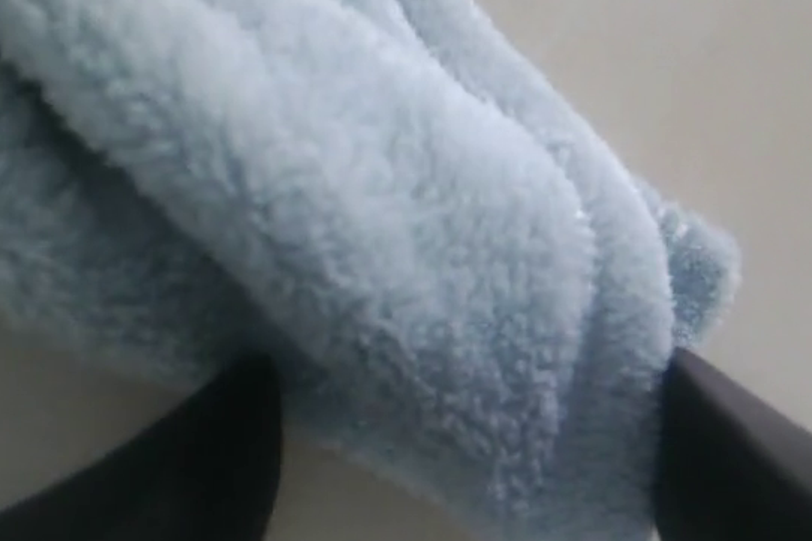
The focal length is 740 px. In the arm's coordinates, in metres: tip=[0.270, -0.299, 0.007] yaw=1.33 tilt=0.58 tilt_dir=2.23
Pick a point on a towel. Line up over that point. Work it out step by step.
Towel: pixel (270, 140)
Where the gripper would land: (472, 439)
Gap right in the picture ≈ -0.036 m
Gap up in the picture ≈ 0.042 m
Picture right, in the arm's axes = (cos(yaw), sin(yaw)) = (cos(1.33), sin(1.33)) = (0.238, 0.971)
Picture up, in the arm's axes = (-sin(yaw), cos(yaw)) = (-0.971, 0.238)
Move = gap right * picture right + gap up * picture up = -0.036 * (0.238, 0.971) + 0.042 * (-0.971, 0.238) = (-0.049, -0.025) m
New position = tip + move = (0.270, -0.299) + (-0.049, -0.025) = (0.221, -0.324) m
Length of the move = sqrt((-0.049)^2 + (-0.025)^2) = 0.055 m
Lined up already (within 0.02 m)? 0.055 >= 0.02, so no
